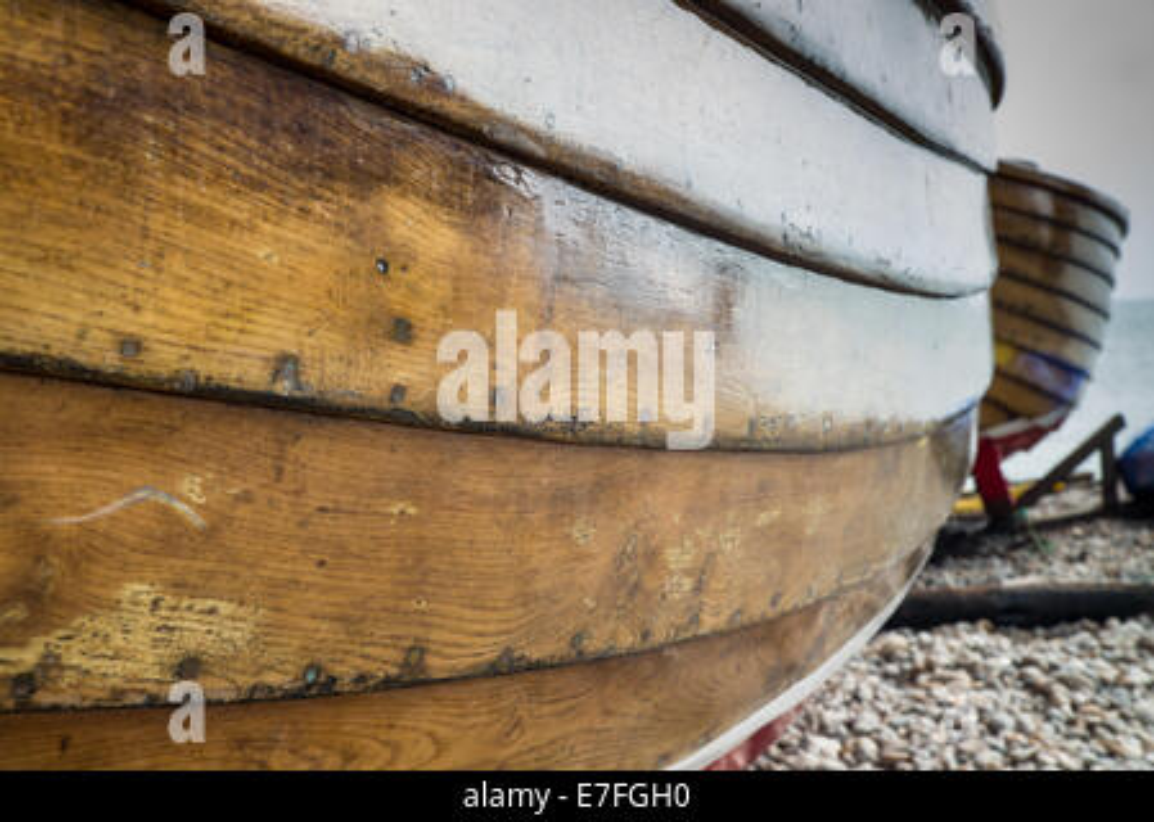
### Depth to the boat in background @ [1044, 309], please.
411.7 centimeters

